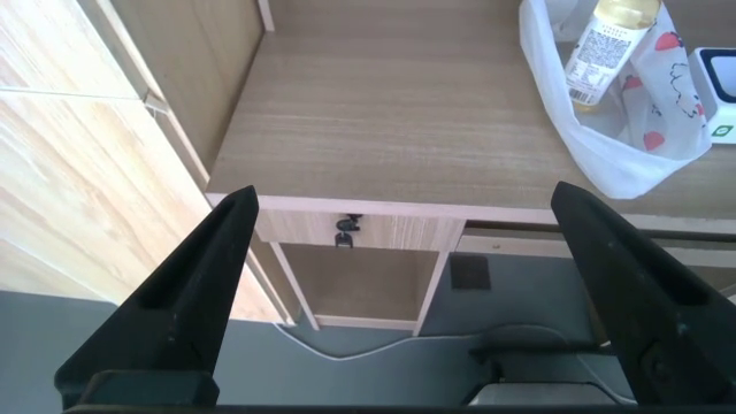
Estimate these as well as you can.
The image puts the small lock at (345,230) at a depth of 19.7 in.
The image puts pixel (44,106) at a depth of 15.7 in.
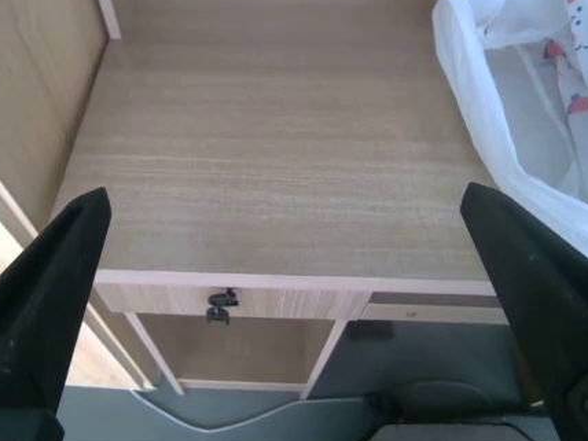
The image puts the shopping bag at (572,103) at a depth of 21.4 in.
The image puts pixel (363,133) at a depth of 20.5 in.
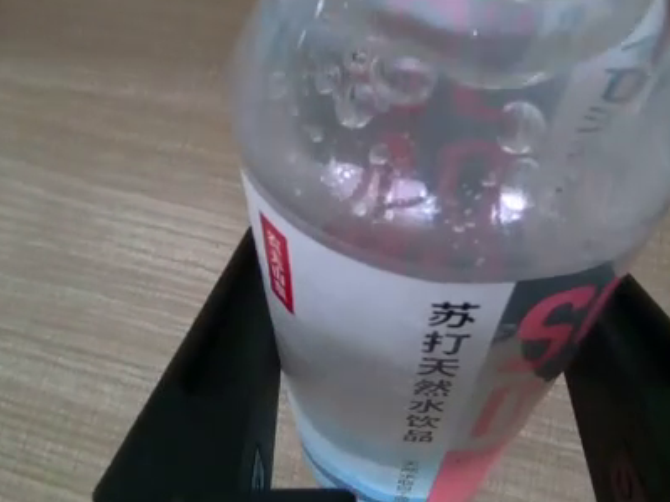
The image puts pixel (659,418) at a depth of 2.8 in.
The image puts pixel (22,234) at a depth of 10.2 in.
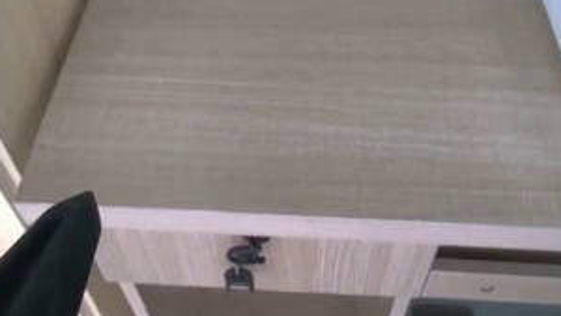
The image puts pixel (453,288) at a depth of 22.1 in.
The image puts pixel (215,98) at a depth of 20.7 in.
